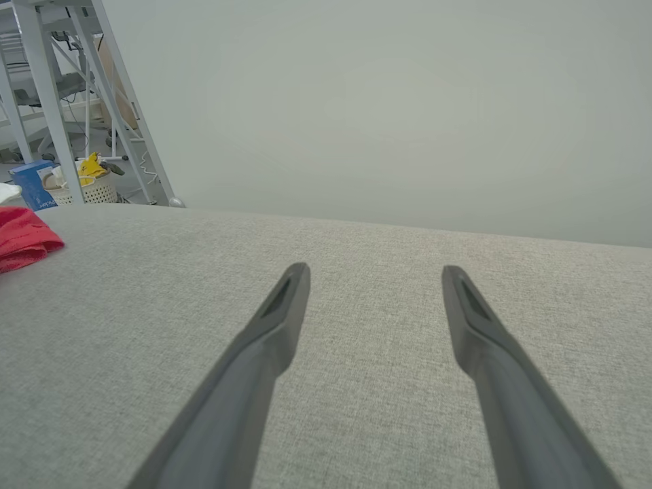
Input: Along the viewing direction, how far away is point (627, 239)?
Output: 43.8 centimeters.
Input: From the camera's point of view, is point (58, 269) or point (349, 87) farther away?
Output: Point (349, 87).
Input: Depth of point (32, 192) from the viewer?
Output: 154.8 centimeters.
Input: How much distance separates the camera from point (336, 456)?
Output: 15.2 centimeters.
